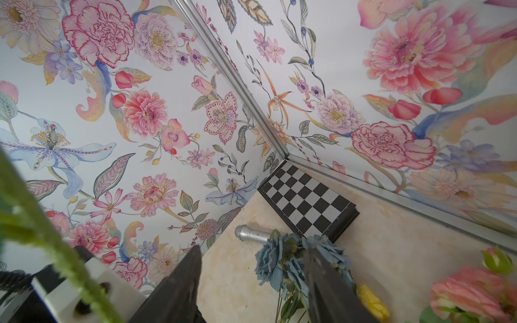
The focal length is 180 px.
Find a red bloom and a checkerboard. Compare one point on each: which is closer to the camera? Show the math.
Red bloom: pixel (404, 110), depth ≈ 29.8 cm
Checkerboard: pixel (315, 211), depth ≈ 50.8 cm
Comparison: 29.8 < 50.8
Answer: red bloom
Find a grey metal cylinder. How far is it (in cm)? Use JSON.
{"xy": [245, 232], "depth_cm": 59.9}
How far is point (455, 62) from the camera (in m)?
0.214
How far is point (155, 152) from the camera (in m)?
0.601
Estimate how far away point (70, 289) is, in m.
0.115
